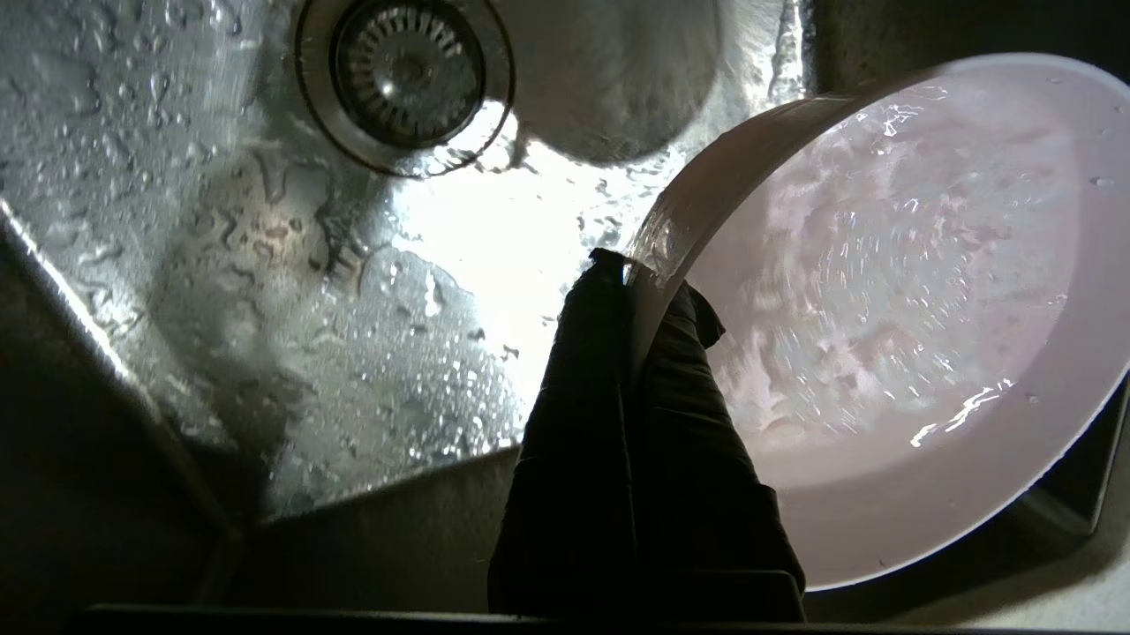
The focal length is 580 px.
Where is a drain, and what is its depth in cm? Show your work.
Position in the image: (406, 67)
Edges: (303, 88), (512, 88)
Size in the image = 512 - 303 = 209 px
True size ≈ 11.7 cm
Depth = focal length × true size / size in the image = 580 × 11.7 / 209 = 32.5 cm
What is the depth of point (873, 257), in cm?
14.9
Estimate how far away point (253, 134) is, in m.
0.32
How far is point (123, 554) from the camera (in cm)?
33.3
